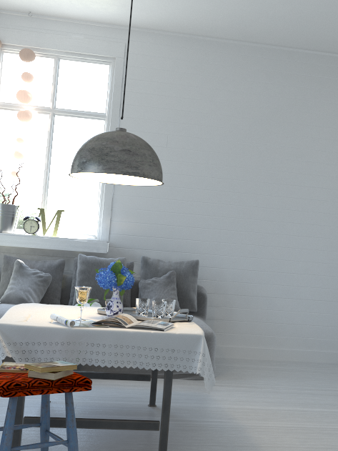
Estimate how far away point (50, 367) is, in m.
2.842
